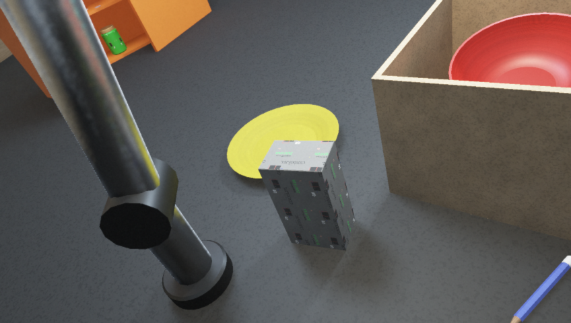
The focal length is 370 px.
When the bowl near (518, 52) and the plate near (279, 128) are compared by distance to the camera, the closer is the bowl.
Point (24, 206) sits thirty-seven inches from the camera.
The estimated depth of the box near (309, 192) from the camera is twenty inches.
